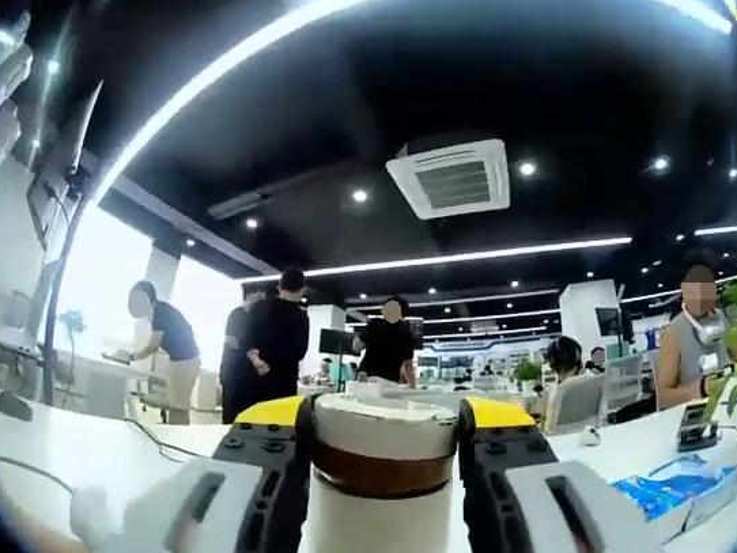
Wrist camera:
Query: Taking depth into account, what's the distance between the spot at <589, 276> and the spot at <529, 143>? Reply in plain English.
Result: Roughly 414 cm in a straight line.
Query: Out of the spot at <339, 317> and the spot at <284, 120>, which one is the farther away? Reply in plain English.
Result: The spot at <339, 317> sits farther back.
Query: Tell me which of the spot at <589, 276> and the spot at <241, 114> is more distant from the lens. Reply in plain English.
Result: I think the spot at <589, 276>.
Query: Camera-to-spot at <265, 377> range? Reply in plain English.
Result: That's 164 cm.
Query: What's the depth to the spot at <412, 252>? Reply in plain English.
Result: It's about 420 cm away.
Query: The spot at <529, 143> is how far from the camera? Reply in plain English.
Result: 209 cm.
